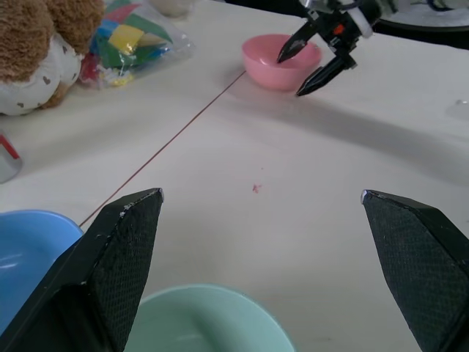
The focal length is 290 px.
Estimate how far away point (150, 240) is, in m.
0.089
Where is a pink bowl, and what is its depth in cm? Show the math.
Position in the image: (286, 76)
Edges: (244, 62), (319, 62)
Apparent size = 319 - 244 = 75 px
Real size ≈ 10.8 cm
Depth = focal length · real size / apparent size = 290 · 10.8 / 75 = 41.8 cm
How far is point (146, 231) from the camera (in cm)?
8.5
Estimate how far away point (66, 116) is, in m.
0.372
